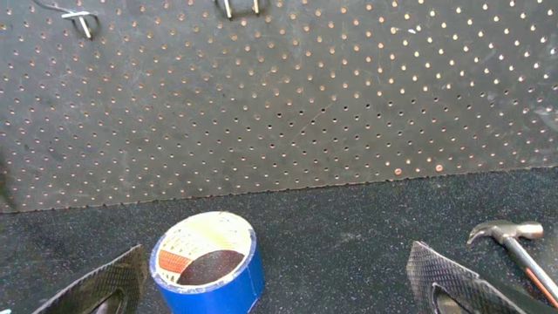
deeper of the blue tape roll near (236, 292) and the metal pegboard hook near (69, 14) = the metal pegboard hook
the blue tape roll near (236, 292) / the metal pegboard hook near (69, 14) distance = 0.323 m
